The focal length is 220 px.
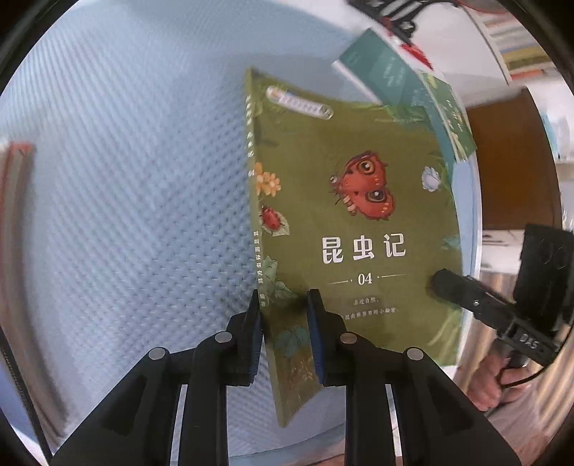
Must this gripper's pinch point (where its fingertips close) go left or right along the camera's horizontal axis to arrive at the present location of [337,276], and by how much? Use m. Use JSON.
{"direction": "right", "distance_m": 0.034}

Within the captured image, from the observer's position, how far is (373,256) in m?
0.146

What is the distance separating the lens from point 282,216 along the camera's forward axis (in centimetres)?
13.0

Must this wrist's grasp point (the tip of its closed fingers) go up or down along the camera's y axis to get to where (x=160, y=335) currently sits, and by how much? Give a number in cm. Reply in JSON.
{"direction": "down", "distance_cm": 2.7}

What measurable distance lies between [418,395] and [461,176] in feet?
1.261

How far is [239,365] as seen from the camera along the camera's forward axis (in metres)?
0.065

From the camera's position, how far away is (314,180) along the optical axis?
13.7 centimetres

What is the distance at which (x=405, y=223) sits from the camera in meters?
0.154

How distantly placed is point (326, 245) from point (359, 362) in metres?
0.085

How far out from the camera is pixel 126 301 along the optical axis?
107 millimetres

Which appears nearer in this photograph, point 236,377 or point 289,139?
point 236,377

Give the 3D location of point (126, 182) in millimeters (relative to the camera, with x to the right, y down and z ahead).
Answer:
(-97, -35, 109)

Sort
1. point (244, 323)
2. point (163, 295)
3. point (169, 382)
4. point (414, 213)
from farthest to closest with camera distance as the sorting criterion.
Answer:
point (414, 213)
point (163, 295)
point (244, 323)
point (169, 382)

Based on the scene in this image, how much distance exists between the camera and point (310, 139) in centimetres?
13.7

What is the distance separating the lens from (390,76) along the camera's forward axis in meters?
0.202

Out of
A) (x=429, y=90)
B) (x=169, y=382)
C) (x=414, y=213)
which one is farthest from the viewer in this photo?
(x=429, y=90)

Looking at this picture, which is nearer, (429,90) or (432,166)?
(432,166)

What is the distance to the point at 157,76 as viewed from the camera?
11.0 cm

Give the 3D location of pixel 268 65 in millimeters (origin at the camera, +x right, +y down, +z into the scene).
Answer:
(-13, -145, 144)

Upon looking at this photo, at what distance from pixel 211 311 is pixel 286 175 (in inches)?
3.81

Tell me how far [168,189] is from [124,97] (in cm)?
8.5

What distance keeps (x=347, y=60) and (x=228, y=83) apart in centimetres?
14.3

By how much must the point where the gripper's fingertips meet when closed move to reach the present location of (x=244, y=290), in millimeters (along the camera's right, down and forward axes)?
(-25, -2, 7)

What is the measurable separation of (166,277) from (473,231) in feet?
1.518

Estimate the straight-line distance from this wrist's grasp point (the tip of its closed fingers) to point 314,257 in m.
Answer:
0.030

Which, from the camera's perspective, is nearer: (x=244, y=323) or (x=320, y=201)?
(x=244, y=323)

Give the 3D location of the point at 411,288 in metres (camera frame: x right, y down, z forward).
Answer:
(0.096, 0.038, 0.144)
